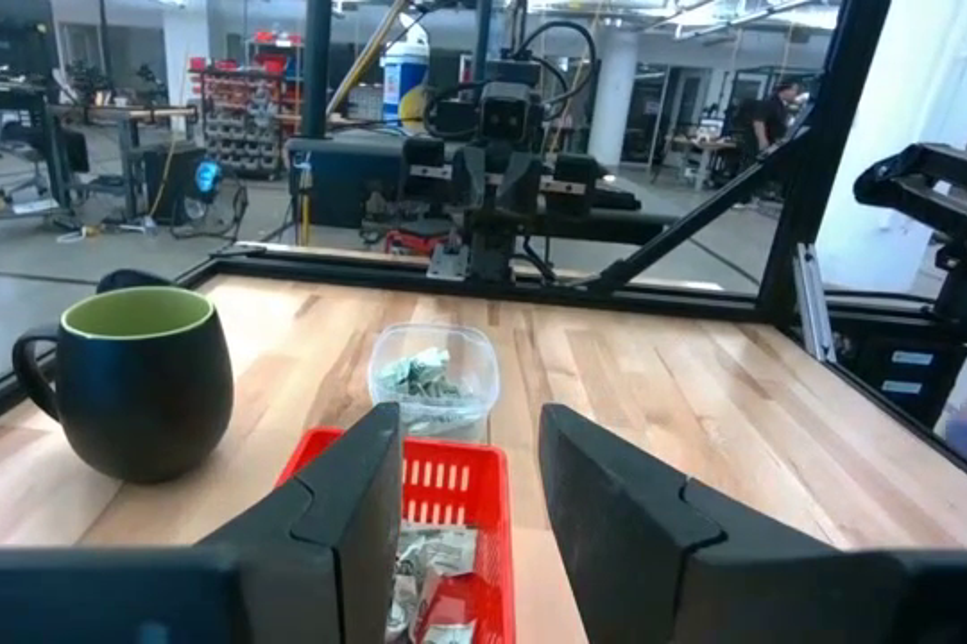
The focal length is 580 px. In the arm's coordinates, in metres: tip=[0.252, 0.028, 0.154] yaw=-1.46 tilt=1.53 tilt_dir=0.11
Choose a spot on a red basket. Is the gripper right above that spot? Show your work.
Red basket: pixel (457, 492)
Spot straight below the gripper: below the image
Error right in the image ≈ 0.019 m
Error up in the image ≈ 0.153 m
Image right, in the arm's axes = (cos(yaw), sin(yaw)) = (cos(-1.46), sin(-1.46)) = (0.111, -0.994)
Image up, in the arm's axes = (-sin(yaw), cos(yaw)) = (0.994, 0.111)
Move = error right * image right + error up * image up = 0.019 * (0.111, -0.994) + 0.153 * (0.994, 0.111) = (0.154, -0.002) m
Goal = tip + move = (0.252, 0.028) + (0.154, -0.002) = (0.406, 0.026) m
Length of the move = sqrt(0.154^2 + (-0.002)^2) = 0.154 m
Lined up (within 0.02 m)? 0.154 >= 0.02, so no
